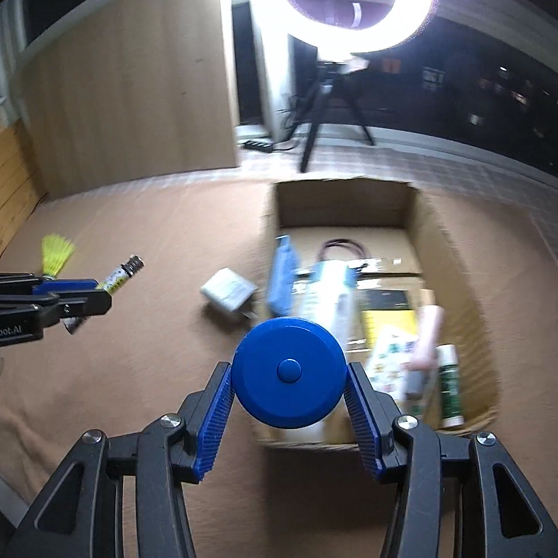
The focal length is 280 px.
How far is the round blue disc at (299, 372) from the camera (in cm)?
11.4
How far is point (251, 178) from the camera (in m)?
0.404
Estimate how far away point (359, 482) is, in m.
0.171
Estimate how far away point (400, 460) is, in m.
0.063
